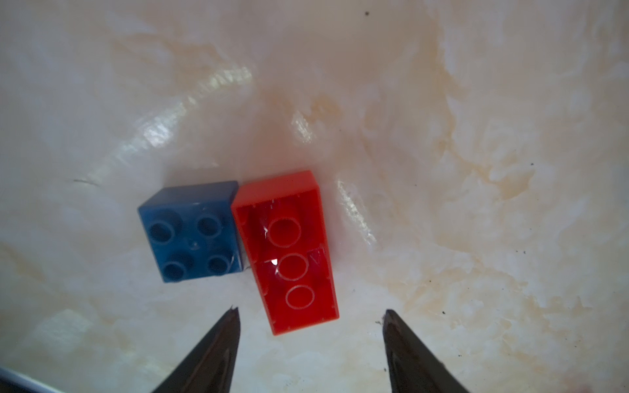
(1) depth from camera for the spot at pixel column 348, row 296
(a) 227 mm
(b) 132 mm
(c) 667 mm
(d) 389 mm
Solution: b
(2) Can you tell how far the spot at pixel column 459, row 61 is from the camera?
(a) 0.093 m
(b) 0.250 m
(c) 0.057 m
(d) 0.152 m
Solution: a
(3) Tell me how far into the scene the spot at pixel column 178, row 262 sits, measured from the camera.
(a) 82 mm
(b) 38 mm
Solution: a
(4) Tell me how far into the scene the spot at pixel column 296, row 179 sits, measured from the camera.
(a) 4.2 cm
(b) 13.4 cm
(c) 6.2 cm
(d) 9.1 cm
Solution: d
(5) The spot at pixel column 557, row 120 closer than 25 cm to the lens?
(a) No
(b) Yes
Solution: b
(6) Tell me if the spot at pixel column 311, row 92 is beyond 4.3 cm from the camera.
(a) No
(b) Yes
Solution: b
